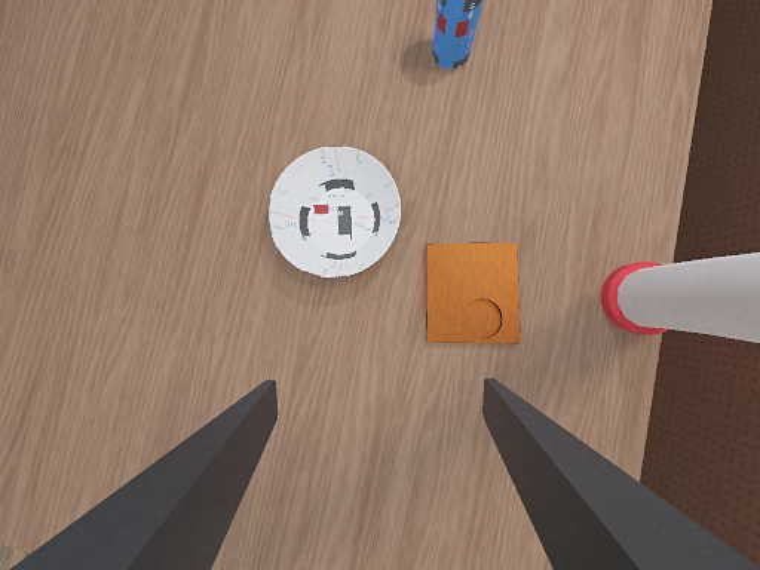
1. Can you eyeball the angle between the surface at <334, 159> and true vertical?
Approx. 36 deg
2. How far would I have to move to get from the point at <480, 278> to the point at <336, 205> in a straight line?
Approx. 218 mm
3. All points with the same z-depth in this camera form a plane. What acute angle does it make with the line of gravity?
Approx. 84 deg
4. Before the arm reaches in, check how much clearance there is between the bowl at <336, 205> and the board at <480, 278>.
Approx. 54 mm
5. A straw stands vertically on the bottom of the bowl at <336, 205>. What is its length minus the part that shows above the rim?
Approx. 47 mm
